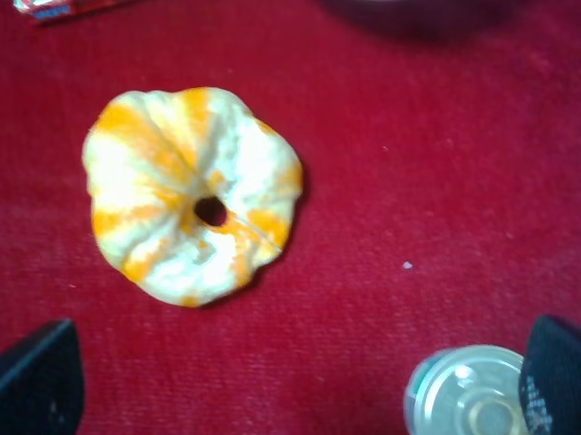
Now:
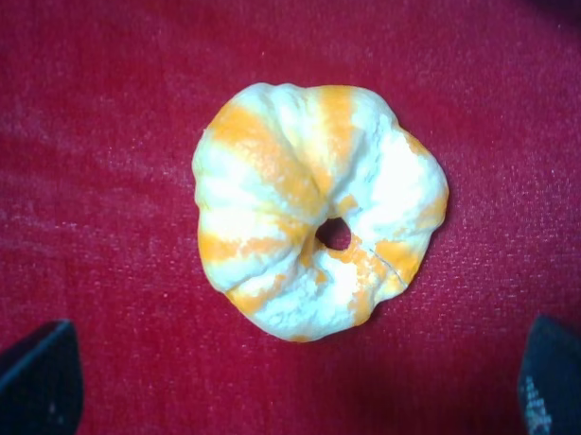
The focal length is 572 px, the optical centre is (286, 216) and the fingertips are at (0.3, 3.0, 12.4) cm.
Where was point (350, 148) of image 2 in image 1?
[207, 127]
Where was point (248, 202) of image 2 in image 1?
[128, 178]
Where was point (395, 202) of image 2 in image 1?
[255, 174]
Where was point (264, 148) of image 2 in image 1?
[135, 130]
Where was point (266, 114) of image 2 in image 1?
[136, 106]
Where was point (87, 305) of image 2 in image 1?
[3, 304]
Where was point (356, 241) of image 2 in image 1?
[232, 216]
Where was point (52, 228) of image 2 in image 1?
out of view
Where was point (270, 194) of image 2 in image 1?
[144, 167]
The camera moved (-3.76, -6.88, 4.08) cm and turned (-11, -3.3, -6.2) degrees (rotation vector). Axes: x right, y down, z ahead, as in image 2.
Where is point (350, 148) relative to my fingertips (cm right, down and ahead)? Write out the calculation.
Match in image 1: (207, 127)
Lens distortion: small
Corrected for the turn = (207, 127) rotated by (11, 3.3, 6.2) degrees = (254, 4)
Disparity in y = 4 - 148 = -144 px
Pixels from centre = 4 - 216 = -212 px
Depth = (focal length · move down - pixels from centre · move ahead) / disparity = (572 · (-6.88) - (-212) · 4.08) / (-144) = (-3935.36 - (-864.96)) / (-144) = -3070.4 / (-144) = 21.3 cm
Right of the camera = (x - centre x) · depth / focal length = (350 - 286) · 21.3 / 572 = 2.4 cm
Down from the camera = (y - centre y) · depth / focal length = (148 - 216) · 21.3 / 572 = -2.5 cm
Offset = (right, down, depth) - fingertips = (2.4, -2.5, 21.3) - (0.3, 3.0, 12.4) = (2.1, -5.5, 8.9) cm
Would the fingertips close on that exact spot? no
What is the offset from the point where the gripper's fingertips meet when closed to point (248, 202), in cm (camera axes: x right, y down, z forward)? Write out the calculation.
Match in image 1: (128, 178)
Lens distortion: small
Corrected for the turn = (128, 178) rotated by (11, 3.3, 6.2) degrees = (169, 51)
Disparity in y = 51 - 202 = -151 px
Pixels from centre = 51 - 216 = -165 px
Depth = (focal length · move down - pixels from centre · move ahead) / disparity = (572 · (-6.88) - (-165) · 4.08) / (-151) = (-3935.36 - (-673.2)) / (-151) = -3262.16 / (-151) = 21.6 cm
Right of the camera = (x - centre x) · depth / focal length = (248 - 286) · 21.6 / 572 = -1.4 cm
Down from the camera = (y - centre y) · depth / focal length = (202 - 216) · 21.6 / 572 = -0.5 cm
Offset = (right, down, depth) - fingertips = (-1.4, -0.5, 21.6) - (0.3, 3.0, 12.4) = (-1.7, -3.5, 9.2) cm
Would the fingertips close on that exact spot? no
